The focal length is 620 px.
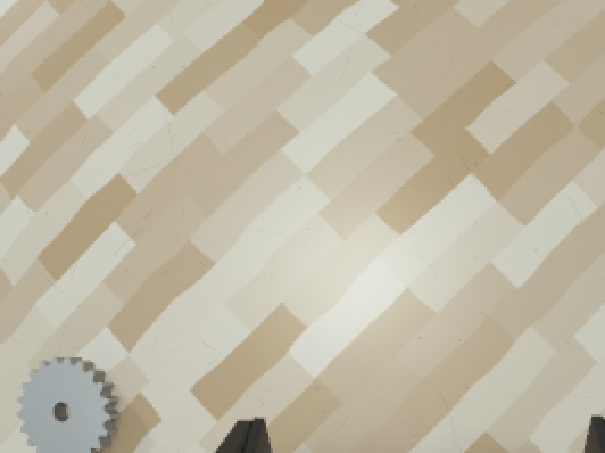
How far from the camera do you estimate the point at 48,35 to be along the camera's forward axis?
272 mm

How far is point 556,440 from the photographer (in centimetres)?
20.7

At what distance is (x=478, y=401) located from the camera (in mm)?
214

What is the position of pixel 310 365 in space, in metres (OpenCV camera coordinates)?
(0.003, 0.050, 0.224)

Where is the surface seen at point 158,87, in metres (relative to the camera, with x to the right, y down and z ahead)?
(-0.062, -0.059, 0.257)

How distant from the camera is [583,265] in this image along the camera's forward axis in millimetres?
221

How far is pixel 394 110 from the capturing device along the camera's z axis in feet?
0.797

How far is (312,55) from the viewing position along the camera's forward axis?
252mm

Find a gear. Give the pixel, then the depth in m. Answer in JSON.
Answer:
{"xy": [53, 417], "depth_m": 0.220}

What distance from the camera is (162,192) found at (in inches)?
9.69

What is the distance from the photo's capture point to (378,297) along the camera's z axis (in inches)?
8.93
